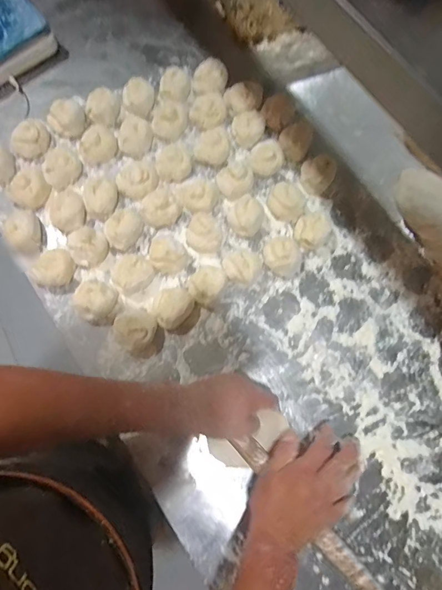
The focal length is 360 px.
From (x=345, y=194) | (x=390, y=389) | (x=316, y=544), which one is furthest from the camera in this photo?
(x=345, y=194)

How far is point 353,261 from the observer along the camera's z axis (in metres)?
0.536

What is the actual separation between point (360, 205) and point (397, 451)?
35.2 cm

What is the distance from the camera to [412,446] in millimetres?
480

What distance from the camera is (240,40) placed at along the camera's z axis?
614 millimetres

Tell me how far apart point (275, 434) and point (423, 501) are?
0.702ft

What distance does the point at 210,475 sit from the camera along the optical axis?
45.6cm

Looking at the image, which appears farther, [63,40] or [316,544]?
[63,40]

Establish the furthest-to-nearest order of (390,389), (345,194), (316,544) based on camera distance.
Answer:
1. (345,194)
2. (390,389)
3. (316,544)

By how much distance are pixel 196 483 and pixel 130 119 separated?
0.512 m

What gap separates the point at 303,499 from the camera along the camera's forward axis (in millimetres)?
401

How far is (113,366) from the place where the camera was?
0.486 meters

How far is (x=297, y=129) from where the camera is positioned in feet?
1.801

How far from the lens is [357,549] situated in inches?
17.74

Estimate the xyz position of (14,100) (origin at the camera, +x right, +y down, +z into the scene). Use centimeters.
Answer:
(-31.8, -29.9, 55.7)

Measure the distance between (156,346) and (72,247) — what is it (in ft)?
0.588

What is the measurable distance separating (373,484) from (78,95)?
2.357ft

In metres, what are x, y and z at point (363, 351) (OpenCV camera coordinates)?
(0.201, 0.080, 0.508)

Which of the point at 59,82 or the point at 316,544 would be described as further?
the point at 59,82

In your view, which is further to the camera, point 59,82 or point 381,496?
point 59,82

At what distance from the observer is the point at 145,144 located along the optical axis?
55.2cm

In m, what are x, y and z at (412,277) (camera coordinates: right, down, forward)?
(0.280, -0.026, 0.529)

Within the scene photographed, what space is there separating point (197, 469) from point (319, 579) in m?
0.193
